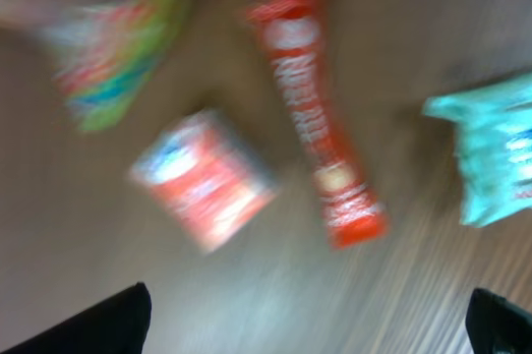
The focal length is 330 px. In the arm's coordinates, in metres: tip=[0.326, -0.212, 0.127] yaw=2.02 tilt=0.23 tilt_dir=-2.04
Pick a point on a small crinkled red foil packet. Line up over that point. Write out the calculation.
Small crinkled red foil packet: pixel (285, 19)
Spot straight below the gripper: (335, 190)
Error right in the image ≈ -0.029 m
Error up in the image ≈ 0.098 m
Image right, in the arm's axes = (cos(yaw), sin(yaw)) = (cos(2.02), sin(2.02)) = (-0.434, 0.901)
Image up, in the arm's axes = (-sin(yaw), cos(yaw)) = (-0.901, -0.434)
Move = error right * image right + error up * image up = -0.029 * (-0.434, 0.901) + 0.098 * (-0.901, -0.434) = (-0.076, -0.069) m
Goal = tip + move = (0.326, -0.212) + (-0.076, -0.069) = (0.250, -0.281) m
Length of the move = sqrt((-0.076)^2 + (-0.069)^2) = 0.103 m
Lined up to begin with (within 0.02 m)? 0.103 >= 0.02, so no
